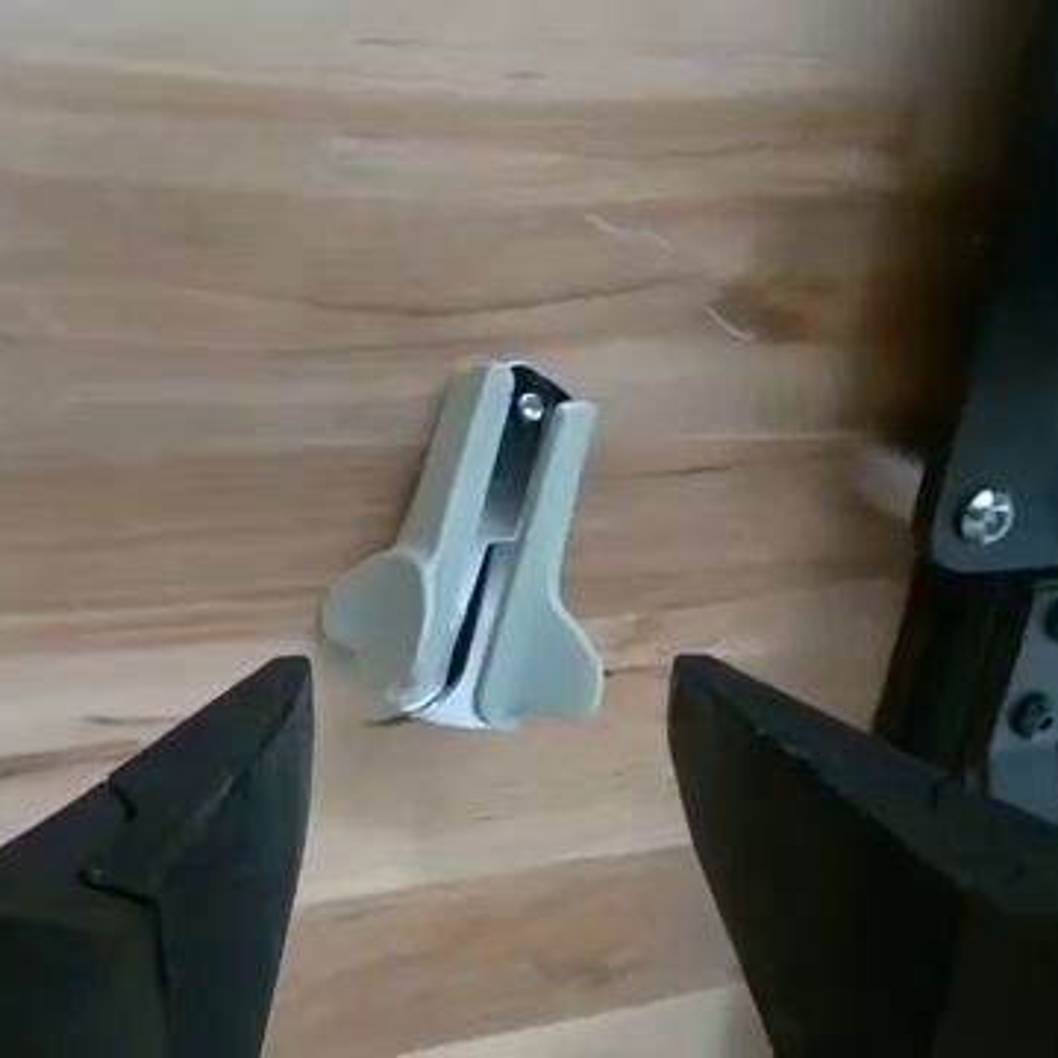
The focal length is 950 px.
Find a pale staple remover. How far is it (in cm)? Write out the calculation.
Position in the image: (471, 559)
Edges: (454, 381), (465, 728)
Size in pixels = √((465 - 454)² + (728 - 381)²) = 347 px
Physical size ≈ 6.0 cm
Distance = focal length × physical size / size in pixels = 950 × 6.0 / 347 = 16.4 cm
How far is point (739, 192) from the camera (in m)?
0.169
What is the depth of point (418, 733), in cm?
19.3
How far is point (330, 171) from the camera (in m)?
0.148
